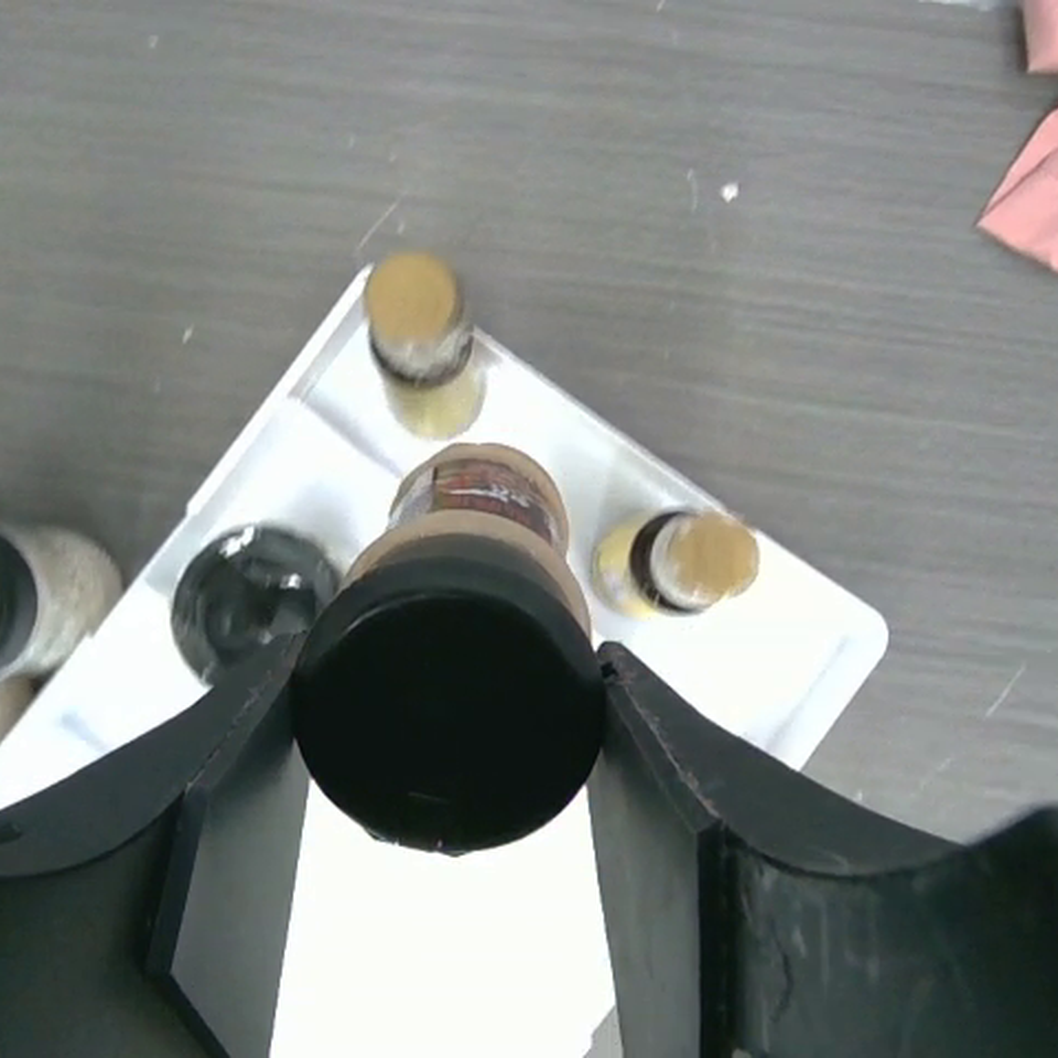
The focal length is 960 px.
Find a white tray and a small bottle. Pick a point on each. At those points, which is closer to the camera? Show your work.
White tray: at (444, 948), depth ≈ 42.6 cm
Small bottle: at (430, 384), depth ≈ 34.0 cm
Depths: 34.0 < 42.6
Closer to the camera: small bottle
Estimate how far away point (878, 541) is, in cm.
43.2
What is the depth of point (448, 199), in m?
0.448
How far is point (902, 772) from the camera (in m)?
0.426
